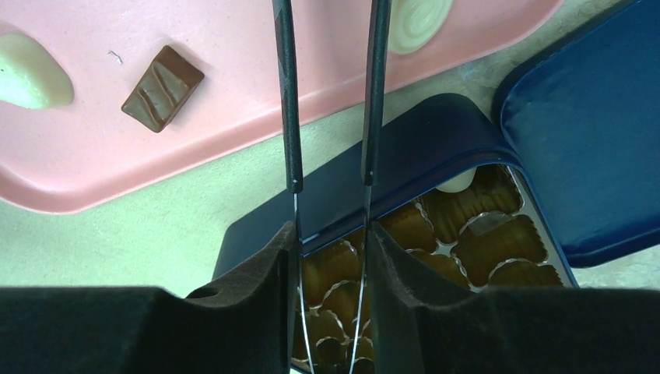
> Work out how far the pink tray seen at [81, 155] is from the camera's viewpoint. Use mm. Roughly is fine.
Approximately 184 millimeters.
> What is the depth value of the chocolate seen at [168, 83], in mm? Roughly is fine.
Approximately 147 millimeters.
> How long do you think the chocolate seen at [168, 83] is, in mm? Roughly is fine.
Approximately 35 millimeters.
